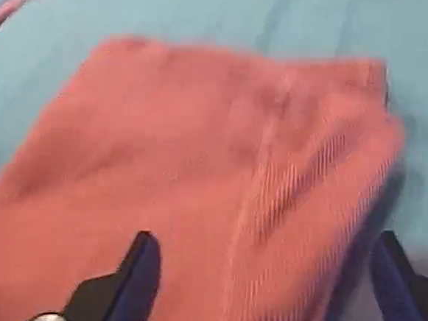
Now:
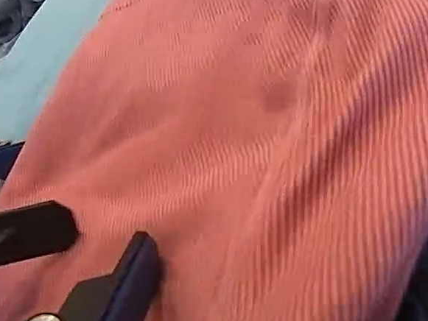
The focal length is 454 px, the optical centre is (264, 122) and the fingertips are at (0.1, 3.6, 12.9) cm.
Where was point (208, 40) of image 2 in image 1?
[189, 107]
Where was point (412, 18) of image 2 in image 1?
[342, 116]
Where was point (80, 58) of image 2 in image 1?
[61, 100]
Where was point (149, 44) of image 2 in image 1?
[132, 103]
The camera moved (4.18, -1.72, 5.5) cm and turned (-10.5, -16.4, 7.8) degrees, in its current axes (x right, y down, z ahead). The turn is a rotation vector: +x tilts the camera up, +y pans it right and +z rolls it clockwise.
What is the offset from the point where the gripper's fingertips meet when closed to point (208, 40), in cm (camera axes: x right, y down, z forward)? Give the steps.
Match in image 1: (189, 107)
Lens distortion: small
Corrected for the turn = (189, 107) rotated by (10.5, 16.4, -7.8) degrees = (312, 24)
Parallax in x = 312 - 208 = 104 px
Pixels from centre = 312 - 264 = 48 px
Depth = (focal length · move right - pixels from centre · move ahead) / parallax = (454 · 4.18 - 48 · 5.5) / 104 = (1897.72 - 264) / 104 = 1633.72 / 104 = 15.7 cm
Right of the camera = (x - centre x) · depth / focal length = (208 - 264) · 15.7 / 454 = -1.9 cm
Down from the camera = (y - centre y) · depth / focal length = (40 - 122) · 15.7 / 454 = -2.8 cm
From the fingertips = (right, down, depth) - fingertips = (-1.9, -2.8, 15.7) - (0.1, 3.6, 12.9) = (-2.0, -6.4, 2.8) cm
Between the fingers? no
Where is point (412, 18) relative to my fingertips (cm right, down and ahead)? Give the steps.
Match in image 1: (342, 116)
Lens distortion: too large to triangulate
Estimated depth ≈ 11.3 cm
Right of the camera ≈ 3.9 cm
Down from the camera ≈ -2.7 cm
From the fingertips = (right, down, depth) - fingertips = (3.9, -2.7, 11.3) - (0.1, 3.6, 12.9) = (3.8, -6.3, -1.6) cm
Between the fingers? no
